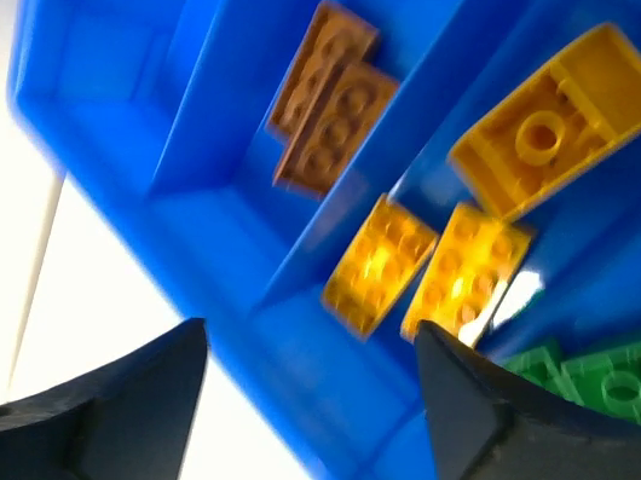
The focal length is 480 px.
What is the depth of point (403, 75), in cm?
20.8
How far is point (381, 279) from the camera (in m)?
0.221
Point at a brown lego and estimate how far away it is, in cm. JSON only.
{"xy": [354, 93], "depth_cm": 20.8}
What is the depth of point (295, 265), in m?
0.208
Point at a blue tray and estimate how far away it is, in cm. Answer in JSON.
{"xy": [144, 86], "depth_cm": 28.7}
